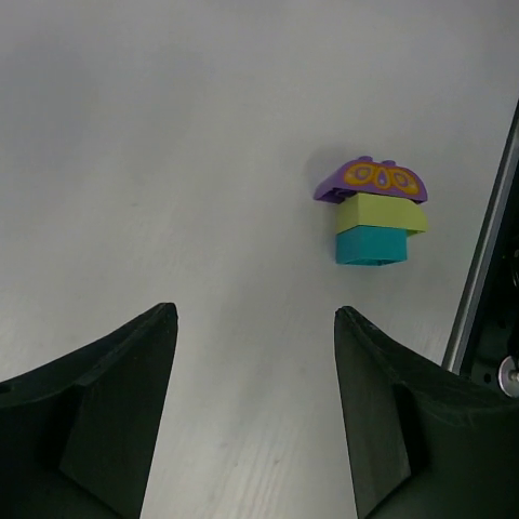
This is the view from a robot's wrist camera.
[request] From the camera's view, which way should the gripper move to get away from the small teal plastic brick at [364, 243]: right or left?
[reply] Left
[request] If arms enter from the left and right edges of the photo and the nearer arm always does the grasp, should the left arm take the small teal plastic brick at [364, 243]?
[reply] No
